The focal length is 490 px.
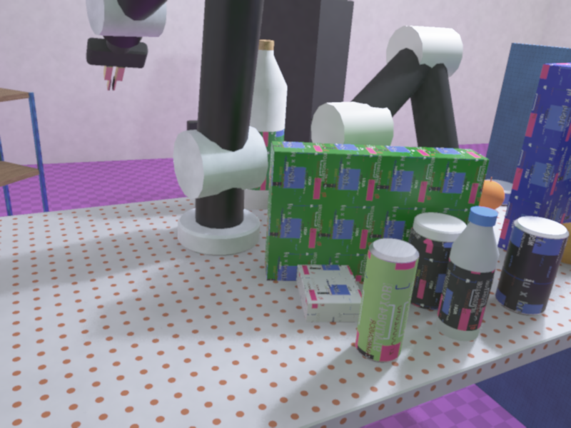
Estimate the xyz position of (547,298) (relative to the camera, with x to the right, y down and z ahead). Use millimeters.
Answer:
(351, 113, 655)

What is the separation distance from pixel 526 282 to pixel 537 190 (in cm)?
21.6

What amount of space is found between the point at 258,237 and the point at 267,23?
5.058 feet

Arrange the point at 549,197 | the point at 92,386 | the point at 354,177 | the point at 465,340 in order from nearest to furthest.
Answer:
the point at 92,386 → the point at 465,340 → the point at 354,177 → the point at 549,197

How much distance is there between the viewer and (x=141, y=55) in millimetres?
1017

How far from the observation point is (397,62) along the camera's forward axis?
781 millimetres

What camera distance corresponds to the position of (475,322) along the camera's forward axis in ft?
1.94

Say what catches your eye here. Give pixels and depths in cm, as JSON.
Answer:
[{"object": "box", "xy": [328, 293], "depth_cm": 62.8}, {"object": "bottle", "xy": [469, 277], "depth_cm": 56.8}, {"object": "can", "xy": [531, 265], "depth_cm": 63.4}]

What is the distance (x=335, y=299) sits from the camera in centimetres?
61.6

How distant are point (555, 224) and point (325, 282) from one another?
31.6 centimetres

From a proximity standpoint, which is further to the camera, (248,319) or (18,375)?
(248,319)

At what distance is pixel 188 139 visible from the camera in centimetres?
72.5

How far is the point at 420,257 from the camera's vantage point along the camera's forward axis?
2.087 ft

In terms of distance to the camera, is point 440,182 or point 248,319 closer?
point 248,319

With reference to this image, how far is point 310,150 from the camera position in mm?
648

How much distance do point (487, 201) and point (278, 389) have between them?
0.69 meters

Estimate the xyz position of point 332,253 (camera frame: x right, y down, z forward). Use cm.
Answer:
(6.8, 5.6, 69.6)

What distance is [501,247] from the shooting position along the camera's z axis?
0.86 m
